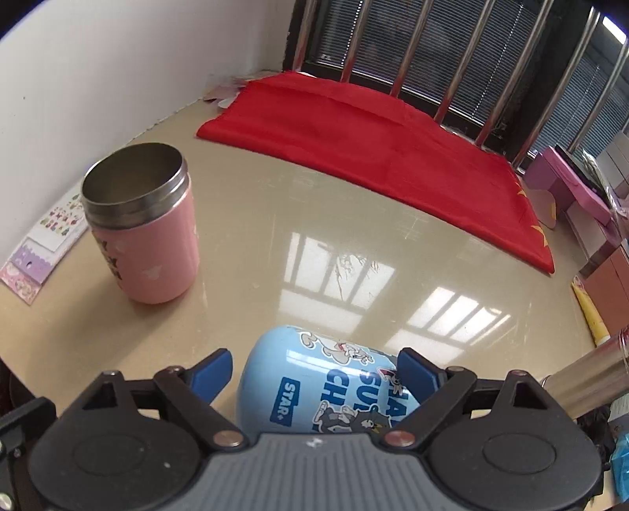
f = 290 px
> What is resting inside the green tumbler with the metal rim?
The tumbler is pink, not green, and appears empty.
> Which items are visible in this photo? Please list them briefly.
Pink tumbler, blue cartoon-printed cylinder, red cloth, sticker sheets, window bars, gripper
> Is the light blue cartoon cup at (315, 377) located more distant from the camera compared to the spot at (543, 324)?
No
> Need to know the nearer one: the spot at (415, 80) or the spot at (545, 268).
The spot at (545, 268)
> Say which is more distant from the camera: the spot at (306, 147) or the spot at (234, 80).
The spot at (234, 80)
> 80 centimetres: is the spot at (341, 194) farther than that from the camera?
No
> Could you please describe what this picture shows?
A black gripper with blue-tipped fingers is positioned around a light blue, cartoon-printed cylindrical object on a glossy beige surface, with a pink tumbler to the left and a red cloth spread near a barred window.
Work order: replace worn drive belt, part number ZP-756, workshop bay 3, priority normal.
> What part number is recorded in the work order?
ZP-756
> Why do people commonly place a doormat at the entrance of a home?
A doormat allows people to wipe dirt and moisture from their shoes before entering.
